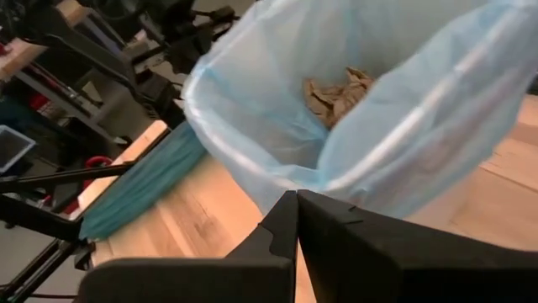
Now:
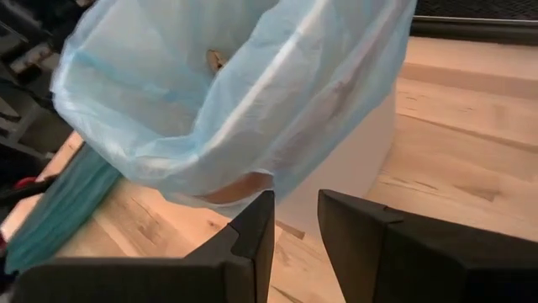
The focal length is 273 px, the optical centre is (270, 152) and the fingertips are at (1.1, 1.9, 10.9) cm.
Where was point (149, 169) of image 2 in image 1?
[277, 186]
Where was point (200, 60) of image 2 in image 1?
[297, 86]
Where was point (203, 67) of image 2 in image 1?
[298, 93]
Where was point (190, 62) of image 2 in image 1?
[290, 88]
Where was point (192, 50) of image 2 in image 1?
[293, 76]
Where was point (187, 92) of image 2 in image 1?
[284, 113]
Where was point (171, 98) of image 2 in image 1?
[269, 116]
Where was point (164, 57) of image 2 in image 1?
[273, 81]
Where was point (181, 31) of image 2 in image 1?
[288, 61]
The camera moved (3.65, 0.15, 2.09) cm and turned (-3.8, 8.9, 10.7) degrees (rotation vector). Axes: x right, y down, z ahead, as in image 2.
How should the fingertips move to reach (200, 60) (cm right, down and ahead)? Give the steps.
Match in image 1: (297, 86)
Lens distortion: small
With the camera's turn undone = (297, 86) rotated by (3.8, -8.9, -10.7) degrees = (240, 67)
Shift in x = 240 - 200 = 40 px
Pixels from centre = 240 - 270 = -30 px
Depth = (focal length * move right - pixels from centre * move ahead) / shift = (273 * 3.65 - (-30) * 2.09) / 40 = (996.45 - (-62.7)) / 40 = 1059.15 / 40 = 26.5 cm
Right of the camera = (x - centre x) * depth / focal length = (200 - 270) * 26.5 / 273 = -6.8 cm
Down from the camera = (y - centre y) * depth / focal length = (60 - 152) * 26.5 / 273 = -8.9 cm
From the fingertips = (right, down, depth) - fingertips = (-6.8, -8.9, 26.5) - (1.1, 1.9, 10.9) = (-7.9, -10.8, 15.6) cm
Would closing now pinch that exact spot? no
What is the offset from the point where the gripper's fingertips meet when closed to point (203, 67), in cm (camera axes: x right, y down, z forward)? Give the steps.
Match in image 1: (298, 93)
Lens distortion: small
With the camera's turn undone = (298, 93) rotated by (3.8, -8.9, -10.7) degrees = (242, 74)
Shift in x = 242 - 203 = 39 px
Pixels from centre = 242 - 270 = -28 px
Depth = (focal length * move right - pixels from centre * move ahead) / shift = (273 * 3.65 - (-28) * 2.09) / 39 = (996.45 - (-58.52)) / 39 = 1054.97 / 39 = 27.1 cm
Right of the camera = (x - centre x) * depth / focal length = (203 - 270) * 27.1 / 273 = -6.7 cm
Down from the camera = (y - centre y) * depth / focal length = (67 - 152) * 27.1 / 273 = -8.4 cm
From the fingertips = (right, down, depth) - fingertips = (-6.7, -8.4, 27.1) - (1.1, 1.9, 10.9) = (-7.8, -10.3, 16.2) cm
Would closing now pinch that exact spot? no
